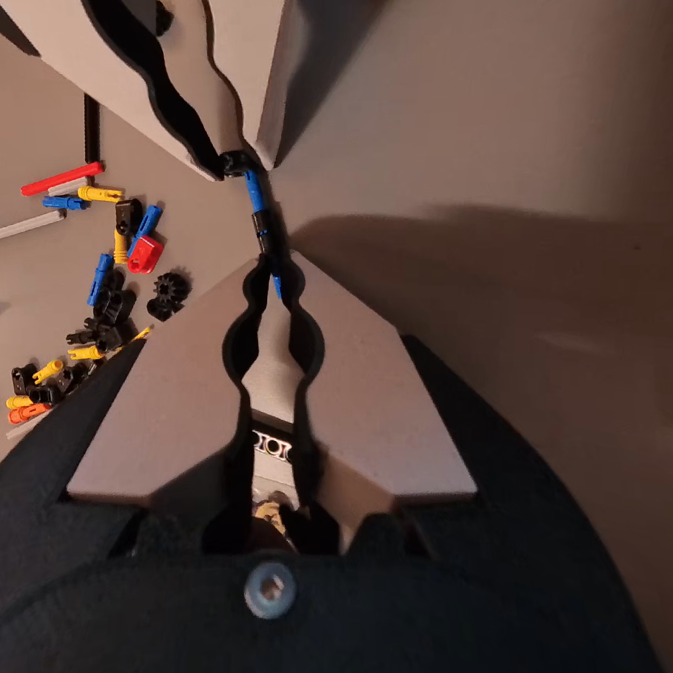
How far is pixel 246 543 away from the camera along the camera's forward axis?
0.168m

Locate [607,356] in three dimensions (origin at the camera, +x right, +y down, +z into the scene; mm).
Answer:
(75, 4, 135)

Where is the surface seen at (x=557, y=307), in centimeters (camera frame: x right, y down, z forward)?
(6.3, -1.0, 13.6)

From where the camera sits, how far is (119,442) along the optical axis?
0.222 ft

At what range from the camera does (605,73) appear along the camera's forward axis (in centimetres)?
12.3

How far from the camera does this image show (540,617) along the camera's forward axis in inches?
2.29

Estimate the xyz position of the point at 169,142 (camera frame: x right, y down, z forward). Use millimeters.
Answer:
(-53, -61, 118)

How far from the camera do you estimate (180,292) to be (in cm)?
15.8

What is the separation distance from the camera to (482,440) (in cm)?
7.8

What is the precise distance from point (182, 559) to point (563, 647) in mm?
43

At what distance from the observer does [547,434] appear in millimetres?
142

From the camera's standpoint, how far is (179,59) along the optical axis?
0.482 ft

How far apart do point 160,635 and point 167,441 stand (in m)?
0.029

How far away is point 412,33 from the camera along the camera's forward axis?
0.130 meters

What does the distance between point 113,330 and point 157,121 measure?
0.304 ft
